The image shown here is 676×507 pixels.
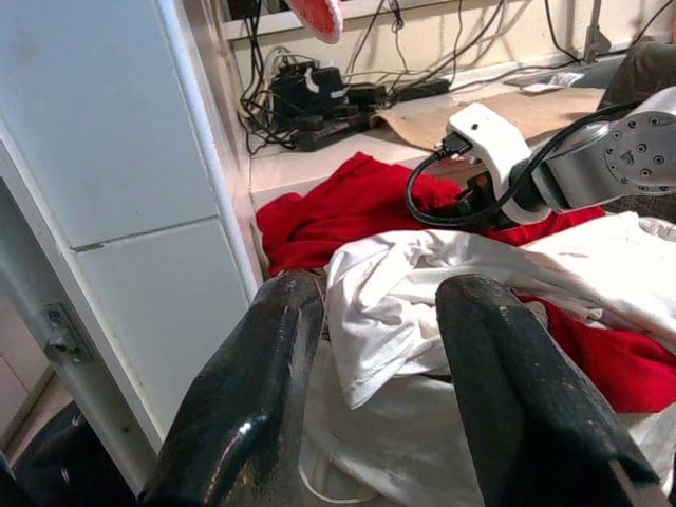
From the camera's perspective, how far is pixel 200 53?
338 mm

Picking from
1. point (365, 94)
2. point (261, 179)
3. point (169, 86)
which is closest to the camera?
point (169, 86)

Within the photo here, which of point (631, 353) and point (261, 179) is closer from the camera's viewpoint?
point (631, 353)

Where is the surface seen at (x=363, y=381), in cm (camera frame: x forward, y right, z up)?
(27.8, 1.5, -8.3)

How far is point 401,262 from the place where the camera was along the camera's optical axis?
33.6 cm

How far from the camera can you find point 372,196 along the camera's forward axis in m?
0.47

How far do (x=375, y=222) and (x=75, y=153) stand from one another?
0.27 metres

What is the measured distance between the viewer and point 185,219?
332 mm

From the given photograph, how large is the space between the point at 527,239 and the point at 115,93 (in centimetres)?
36.3

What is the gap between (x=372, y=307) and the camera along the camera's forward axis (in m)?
0.29

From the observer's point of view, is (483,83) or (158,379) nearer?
(158,379)

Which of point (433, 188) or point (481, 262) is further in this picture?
point (433, 188)

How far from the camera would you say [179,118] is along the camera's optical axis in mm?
298

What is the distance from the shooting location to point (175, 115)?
0.974ft

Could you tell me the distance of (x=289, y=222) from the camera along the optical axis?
18.33 inches

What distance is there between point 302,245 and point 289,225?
0.133 ft

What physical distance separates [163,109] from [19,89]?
84 millimetres

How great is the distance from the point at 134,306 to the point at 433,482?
0.28 meters

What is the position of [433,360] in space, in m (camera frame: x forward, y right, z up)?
(0.295, 0.063, -0.073)

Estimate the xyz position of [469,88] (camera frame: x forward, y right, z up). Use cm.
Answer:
(99.6, 29.9, 38.7)

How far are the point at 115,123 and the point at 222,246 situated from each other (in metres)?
0.12

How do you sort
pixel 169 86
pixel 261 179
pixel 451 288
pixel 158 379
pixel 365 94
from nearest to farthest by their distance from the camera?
pixel 451 288 < pixel 169 86 < pixel 158 379 < pixel 261 179 < pixel 365 94

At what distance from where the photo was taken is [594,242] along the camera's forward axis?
36.6 centimetres
